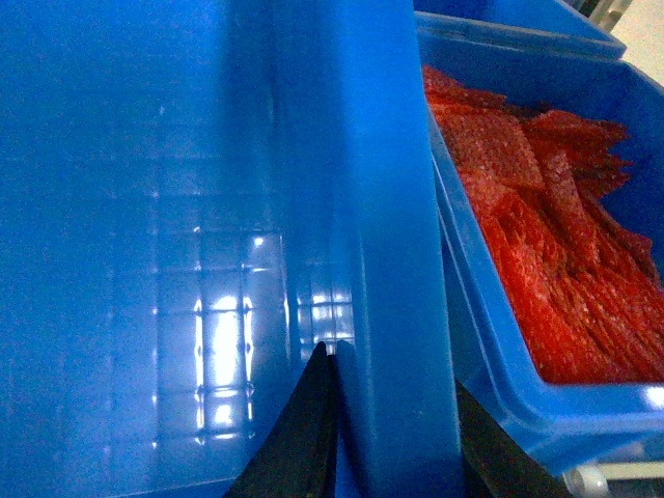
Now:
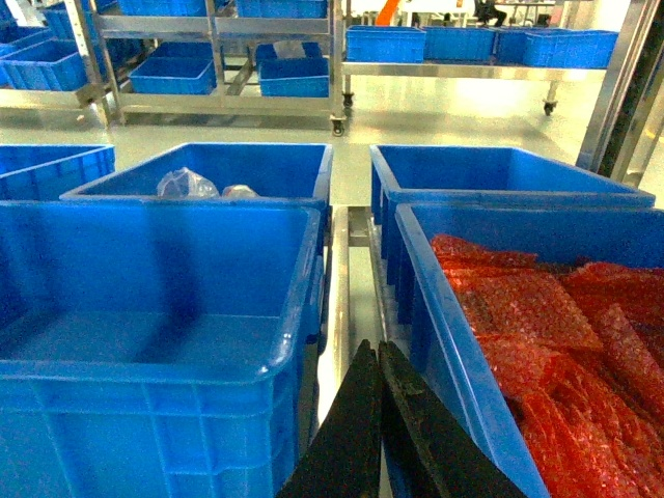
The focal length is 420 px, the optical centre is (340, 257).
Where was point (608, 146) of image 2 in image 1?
out of view
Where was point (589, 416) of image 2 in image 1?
[524, 239]
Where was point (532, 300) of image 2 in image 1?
[495, 141]
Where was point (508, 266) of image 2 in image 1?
[479, 105]
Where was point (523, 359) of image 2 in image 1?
[481, 193]
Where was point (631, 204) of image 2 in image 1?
[602, 53]
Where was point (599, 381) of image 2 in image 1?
[535, 214]
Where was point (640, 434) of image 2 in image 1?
[555, 254]
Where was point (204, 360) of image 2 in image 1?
hidden
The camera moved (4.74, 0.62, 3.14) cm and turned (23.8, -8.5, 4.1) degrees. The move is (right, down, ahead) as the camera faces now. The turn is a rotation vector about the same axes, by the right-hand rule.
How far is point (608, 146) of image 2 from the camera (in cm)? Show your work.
Same point in image 1: out of view, so can't triangulate
Estimated depth ≈ 76.3 cm
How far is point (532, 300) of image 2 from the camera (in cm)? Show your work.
Same point in image 1: (495, 141)
Lens distortion: small
Corrected for the turn = (495, 141) rotated by (-23.8, 8.5, -4.1) degrees = (562, 304)
Parallax in x = 562 - 532 = 30 px
Pixels from centre = 562 - 340 = 222 px
Depth = (focal length · move right - pixels from centre · move ahead) / parallax = (420 · 4.74 - 222 · 3.14) / 30 = (1990.8 - 697.08) / 30 = 1293.72 / 30 = 43.1 cm
